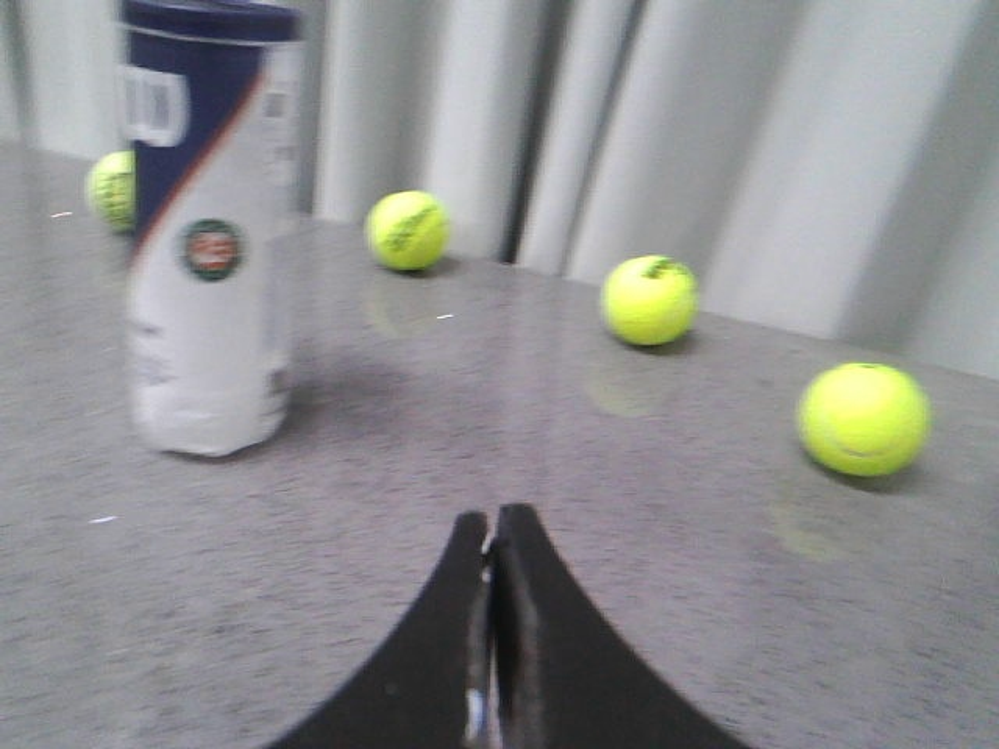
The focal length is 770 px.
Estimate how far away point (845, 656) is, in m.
0.332
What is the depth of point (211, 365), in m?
0.357
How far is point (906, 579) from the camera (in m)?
0.382
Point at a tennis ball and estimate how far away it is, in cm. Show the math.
Position in the image: (862, 412)
Endpoints: (863, 364), (863, 475)
Size in pixels = 475 - 364 = 111 px
Real size ≈ 6.3 cm
Depth = focal length × real size / size in pixels = 770 × 6.3 / 111 = 43.7 cm
